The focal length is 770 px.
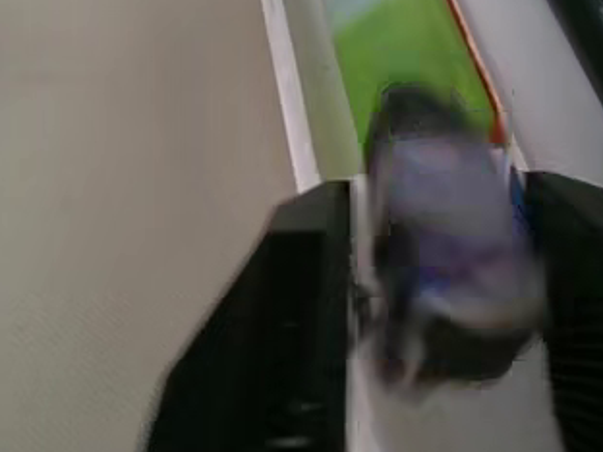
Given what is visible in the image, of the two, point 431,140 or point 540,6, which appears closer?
point 431,140

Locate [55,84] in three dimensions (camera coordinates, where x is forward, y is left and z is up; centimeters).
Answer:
(18.8, 6.0, 3.5)

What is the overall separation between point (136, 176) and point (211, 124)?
0.067 ft

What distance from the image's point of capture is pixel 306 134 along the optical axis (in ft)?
0.478

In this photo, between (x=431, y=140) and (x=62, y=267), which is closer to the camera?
(x=431, y=140)

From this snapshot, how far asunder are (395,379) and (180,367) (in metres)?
0.030

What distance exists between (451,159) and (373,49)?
0.070m

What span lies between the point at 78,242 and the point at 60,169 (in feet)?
0.067

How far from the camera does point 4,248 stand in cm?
16.5

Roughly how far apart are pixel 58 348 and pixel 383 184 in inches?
3.46

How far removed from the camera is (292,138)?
0.498ft

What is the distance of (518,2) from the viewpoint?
18.4 centimetres

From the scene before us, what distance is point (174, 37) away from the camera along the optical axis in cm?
19.2

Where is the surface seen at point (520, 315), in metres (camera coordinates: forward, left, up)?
(0.081, -0.023, -0.010)

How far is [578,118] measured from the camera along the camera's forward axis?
16.5 cm

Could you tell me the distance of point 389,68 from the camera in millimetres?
147

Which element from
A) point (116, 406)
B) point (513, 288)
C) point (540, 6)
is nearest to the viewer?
point (513, 288)

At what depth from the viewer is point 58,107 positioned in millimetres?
184

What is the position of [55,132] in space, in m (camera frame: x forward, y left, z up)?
(0.180, 0.057, 0.022)

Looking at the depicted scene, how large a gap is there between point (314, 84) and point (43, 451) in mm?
95

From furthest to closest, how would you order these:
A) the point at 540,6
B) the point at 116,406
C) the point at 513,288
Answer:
the point at 540,6 > the point at 116,406 > the point at 513,288

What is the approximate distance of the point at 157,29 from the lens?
0.637 ft

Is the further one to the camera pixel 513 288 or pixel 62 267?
pixel 62 267
